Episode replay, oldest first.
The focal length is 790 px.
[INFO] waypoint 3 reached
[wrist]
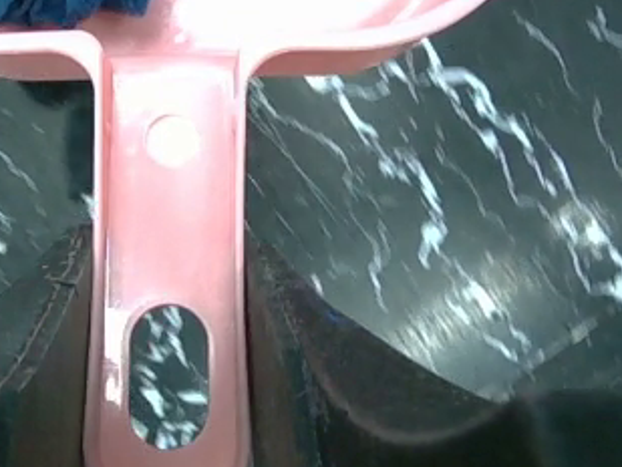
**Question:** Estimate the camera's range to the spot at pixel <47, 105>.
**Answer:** roughly 0.392m

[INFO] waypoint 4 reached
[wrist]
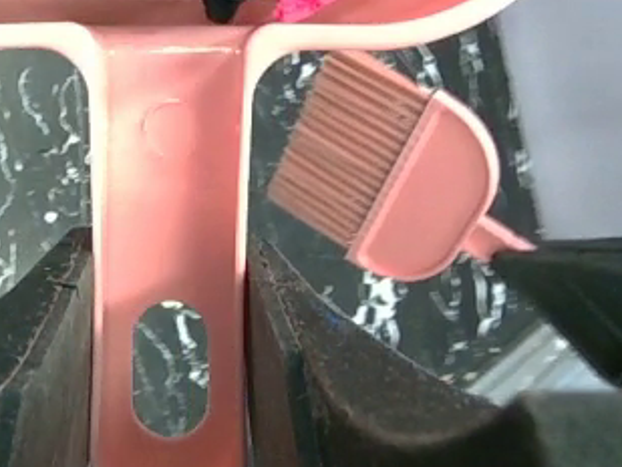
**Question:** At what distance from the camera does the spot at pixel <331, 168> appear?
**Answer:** roughly 0.455m

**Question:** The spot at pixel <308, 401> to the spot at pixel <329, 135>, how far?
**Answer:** roughly 0.382m

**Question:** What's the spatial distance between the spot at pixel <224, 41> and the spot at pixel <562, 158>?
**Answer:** roughly 0.734m

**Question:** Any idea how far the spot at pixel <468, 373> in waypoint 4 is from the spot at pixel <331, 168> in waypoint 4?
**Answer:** roughly 0.369m

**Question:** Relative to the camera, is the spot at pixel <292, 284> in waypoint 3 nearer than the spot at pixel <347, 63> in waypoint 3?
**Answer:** yes

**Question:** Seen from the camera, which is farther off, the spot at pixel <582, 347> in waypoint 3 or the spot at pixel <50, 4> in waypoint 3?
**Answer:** the spot at pixel <582, 347> in waypoint 3

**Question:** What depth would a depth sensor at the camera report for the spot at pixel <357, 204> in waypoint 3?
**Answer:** roughly 0.408m

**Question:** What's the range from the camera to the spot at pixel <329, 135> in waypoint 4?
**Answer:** roughly 0.449m

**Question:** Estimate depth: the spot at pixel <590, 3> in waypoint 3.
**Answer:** roughly 0.424m

